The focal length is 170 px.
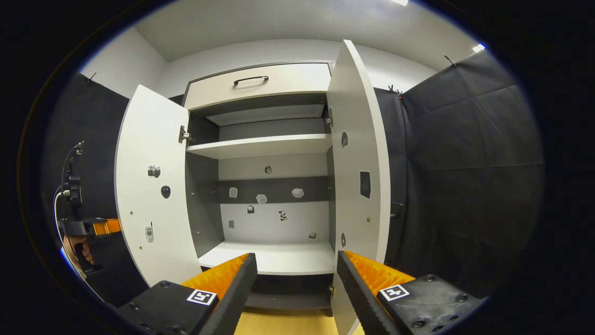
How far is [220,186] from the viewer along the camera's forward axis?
735 millimetres

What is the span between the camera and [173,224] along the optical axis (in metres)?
0.340

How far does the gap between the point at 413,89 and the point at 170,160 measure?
145.2cm

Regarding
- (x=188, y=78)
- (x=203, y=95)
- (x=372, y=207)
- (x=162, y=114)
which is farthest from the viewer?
(x=188, y=78)

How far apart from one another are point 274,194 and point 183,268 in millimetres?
516

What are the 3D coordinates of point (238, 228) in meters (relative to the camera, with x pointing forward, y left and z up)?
(0.719, 0.280, -0.324)

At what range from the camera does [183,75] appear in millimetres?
1039

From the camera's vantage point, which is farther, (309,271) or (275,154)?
(275,154)

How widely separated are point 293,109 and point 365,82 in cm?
44.6

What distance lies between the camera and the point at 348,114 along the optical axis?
295mm

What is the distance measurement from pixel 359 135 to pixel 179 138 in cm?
47.1

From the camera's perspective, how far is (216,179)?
713mm

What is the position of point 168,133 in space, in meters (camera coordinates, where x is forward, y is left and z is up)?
(0.352, 0.346, 0.112)

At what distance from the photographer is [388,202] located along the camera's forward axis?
0.606 ft

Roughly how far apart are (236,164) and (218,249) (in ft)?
1.438

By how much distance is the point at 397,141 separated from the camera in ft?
3.274

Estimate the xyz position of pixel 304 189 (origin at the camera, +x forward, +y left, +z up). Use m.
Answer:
(0.748, -0.033, -0.111)

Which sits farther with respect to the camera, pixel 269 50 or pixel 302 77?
pixel 269 50

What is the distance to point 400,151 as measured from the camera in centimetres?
98.9

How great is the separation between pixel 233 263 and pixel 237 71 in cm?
62.0

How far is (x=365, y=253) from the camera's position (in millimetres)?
213

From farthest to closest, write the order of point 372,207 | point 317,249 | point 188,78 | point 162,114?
point 188,78, point 317,249, point 162,114, point 372,207

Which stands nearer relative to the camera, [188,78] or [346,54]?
[346,54]
